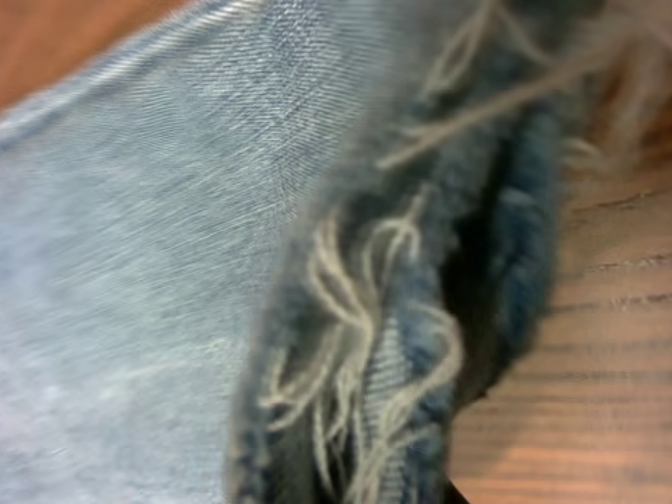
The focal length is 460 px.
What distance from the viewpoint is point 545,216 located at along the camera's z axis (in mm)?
87

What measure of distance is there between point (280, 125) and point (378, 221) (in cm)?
3.1

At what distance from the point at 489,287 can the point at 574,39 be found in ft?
0.167

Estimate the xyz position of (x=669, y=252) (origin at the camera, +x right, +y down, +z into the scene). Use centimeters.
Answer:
(6.4, 0.0, 8.3)

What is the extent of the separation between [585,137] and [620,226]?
2.0 cm

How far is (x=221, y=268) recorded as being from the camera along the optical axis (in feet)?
0.446

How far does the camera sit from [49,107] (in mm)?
136

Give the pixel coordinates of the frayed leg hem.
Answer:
(378,378)

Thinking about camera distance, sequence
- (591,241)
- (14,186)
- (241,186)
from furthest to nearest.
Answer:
(14,186), (241,186), (591,241)

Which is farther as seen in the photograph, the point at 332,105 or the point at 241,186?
the point at 241,186

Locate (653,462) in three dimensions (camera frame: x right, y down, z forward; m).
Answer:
(0.079, 0.052, 0.108)

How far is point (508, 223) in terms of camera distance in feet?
0.297

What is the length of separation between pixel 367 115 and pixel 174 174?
0.060 metres

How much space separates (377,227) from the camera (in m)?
0.102

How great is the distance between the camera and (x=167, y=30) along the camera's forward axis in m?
0.106

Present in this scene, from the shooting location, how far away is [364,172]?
0.098 m

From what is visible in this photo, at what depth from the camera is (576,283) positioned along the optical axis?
3.69 inches

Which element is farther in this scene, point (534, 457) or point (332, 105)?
point (534, 457)
